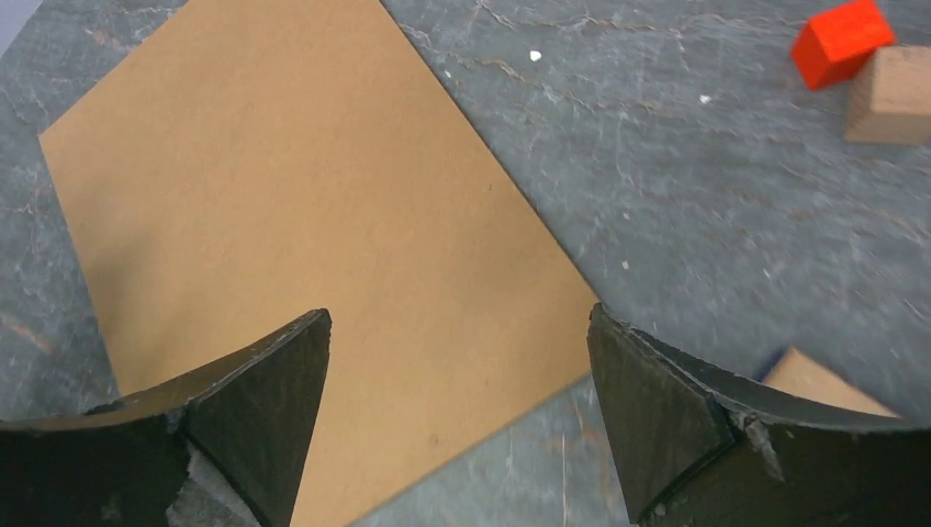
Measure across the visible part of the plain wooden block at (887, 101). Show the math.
Physical span ≈ 4.1 cm
Opposite edges: (887, 47), (887, 143)
Span in pixels = 143 − 47 = 96 px
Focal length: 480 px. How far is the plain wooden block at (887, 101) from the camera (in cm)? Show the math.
Distance from the camera = focal length × physical span / span in pixels = 480 × 4.1 / 96 = 20.5 cm
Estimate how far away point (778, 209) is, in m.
0.226
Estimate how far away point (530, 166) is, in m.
0.269
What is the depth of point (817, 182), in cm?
22.3
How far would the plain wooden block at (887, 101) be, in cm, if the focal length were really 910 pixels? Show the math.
Distance from the camera = focal length × physical span / span in pixels = 910 × 4.1 / 96 = 38.9 cm
